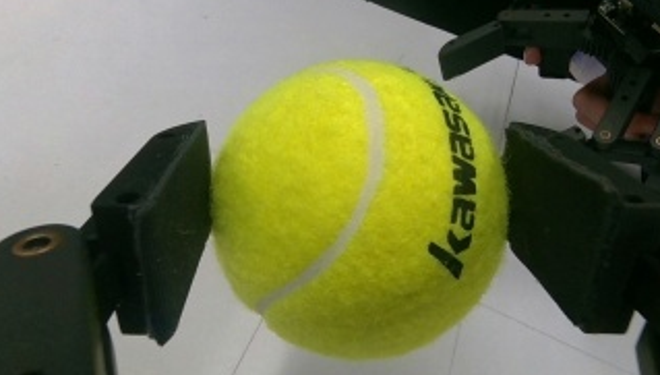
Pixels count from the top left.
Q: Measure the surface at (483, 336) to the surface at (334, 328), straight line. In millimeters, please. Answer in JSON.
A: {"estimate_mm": 182}
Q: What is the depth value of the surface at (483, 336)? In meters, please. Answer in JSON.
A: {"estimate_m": 0.230}
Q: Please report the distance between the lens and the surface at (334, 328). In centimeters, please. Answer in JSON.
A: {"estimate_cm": 7.4}
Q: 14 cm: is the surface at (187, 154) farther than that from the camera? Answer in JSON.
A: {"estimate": false}
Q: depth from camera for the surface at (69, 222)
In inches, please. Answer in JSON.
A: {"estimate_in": 8.7}
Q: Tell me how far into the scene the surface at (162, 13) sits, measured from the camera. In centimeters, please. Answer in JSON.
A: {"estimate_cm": 33.9}
